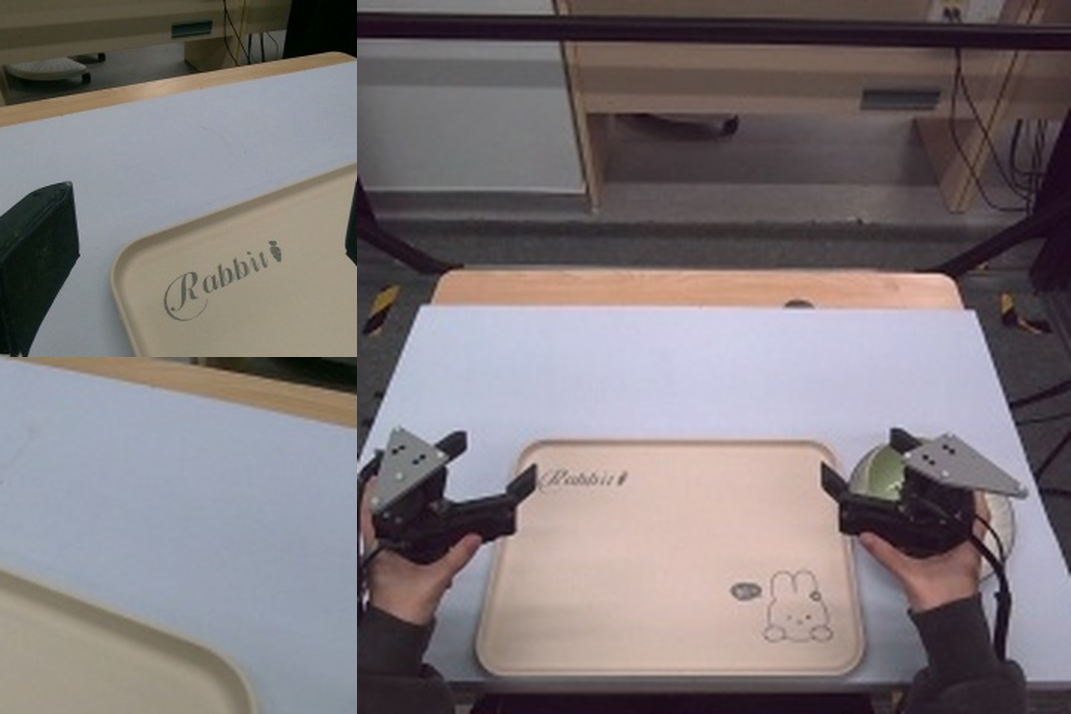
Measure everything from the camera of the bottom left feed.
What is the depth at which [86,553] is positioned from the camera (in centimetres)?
30.4

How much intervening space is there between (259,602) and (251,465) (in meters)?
0.12

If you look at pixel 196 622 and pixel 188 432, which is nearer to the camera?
pixel 196 622

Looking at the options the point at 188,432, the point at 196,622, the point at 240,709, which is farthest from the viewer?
the point at 188,432

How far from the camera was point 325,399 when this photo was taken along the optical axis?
0.47m

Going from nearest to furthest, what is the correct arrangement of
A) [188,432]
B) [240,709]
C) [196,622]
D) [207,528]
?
1. [240,709]
2. [196,622]
3. [207,528]
4. [188,432]

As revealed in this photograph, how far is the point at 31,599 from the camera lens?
269mm

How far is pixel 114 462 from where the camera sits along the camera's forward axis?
0.37m

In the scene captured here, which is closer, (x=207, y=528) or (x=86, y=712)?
(x=86, y=712)

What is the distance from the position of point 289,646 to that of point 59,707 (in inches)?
3.95

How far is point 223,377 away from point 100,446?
0.554 feet

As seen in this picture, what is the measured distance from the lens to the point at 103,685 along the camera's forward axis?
0.24 meters

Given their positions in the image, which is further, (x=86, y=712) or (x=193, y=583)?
(x=193, y=583)

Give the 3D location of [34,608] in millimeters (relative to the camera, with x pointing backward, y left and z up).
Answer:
(-268, 66, -33)

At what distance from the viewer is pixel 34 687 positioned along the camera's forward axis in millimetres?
234

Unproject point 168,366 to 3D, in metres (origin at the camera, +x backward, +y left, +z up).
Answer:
(-0.524, 0.009, 0.149)

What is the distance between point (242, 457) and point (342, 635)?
149 millimetres

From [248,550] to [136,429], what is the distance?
14.1 cm

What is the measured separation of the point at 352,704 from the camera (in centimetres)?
23.9

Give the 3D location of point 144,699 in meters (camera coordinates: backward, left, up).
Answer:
(-0.233, 0.014, -0.064)

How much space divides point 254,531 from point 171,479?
65 millimetres

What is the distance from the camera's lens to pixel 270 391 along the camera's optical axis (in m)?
0.49

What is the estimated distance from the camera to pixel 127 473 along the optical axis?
0.36 m
